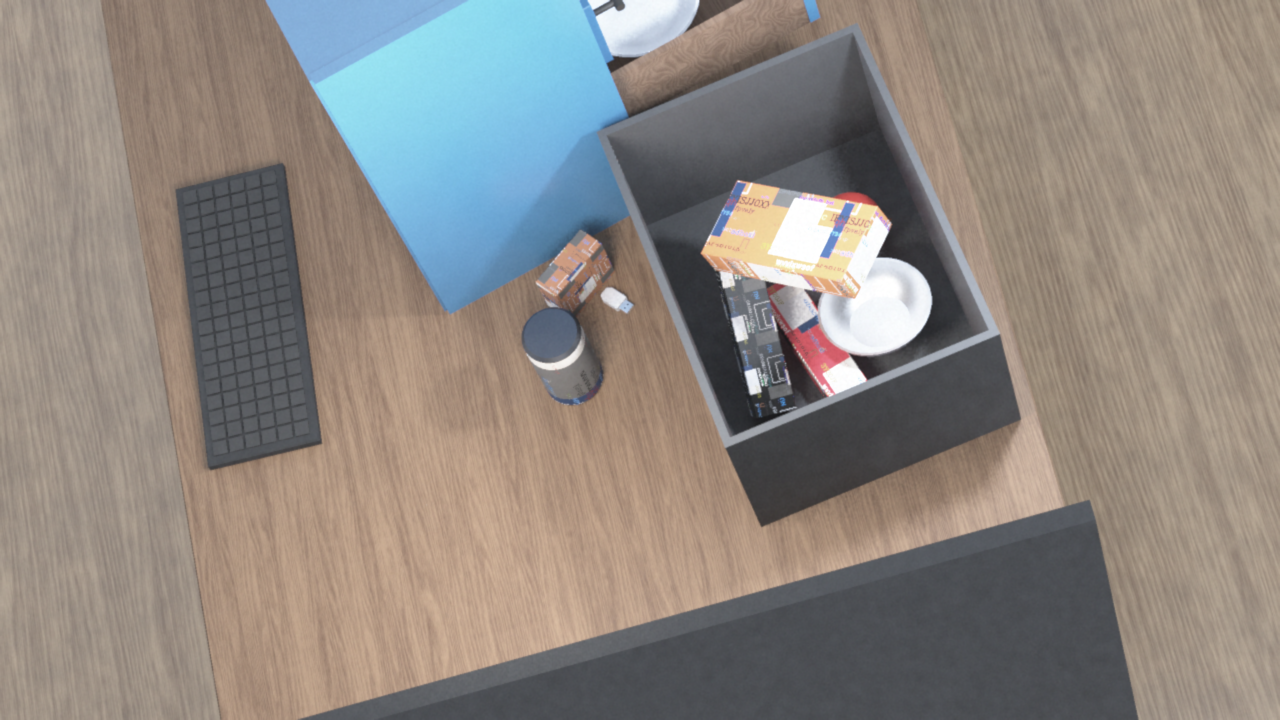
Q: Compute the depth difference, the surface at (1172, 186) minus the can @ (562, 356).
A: 1.13 metres
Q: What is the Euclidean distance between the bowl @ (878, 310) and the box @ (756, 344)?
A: 0.15 metres
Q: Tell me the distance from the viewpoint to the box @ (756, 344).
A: 3.66 metres
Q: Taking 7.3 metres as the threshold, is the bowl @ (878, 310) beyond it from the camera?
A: no
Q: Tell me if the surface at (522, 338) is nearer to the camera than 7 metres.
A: yes
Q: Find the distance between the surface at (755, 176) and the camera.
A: 3.82 metres
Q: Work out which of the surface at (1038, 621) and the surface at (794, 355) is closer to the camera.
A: the surface at (1038, 621)
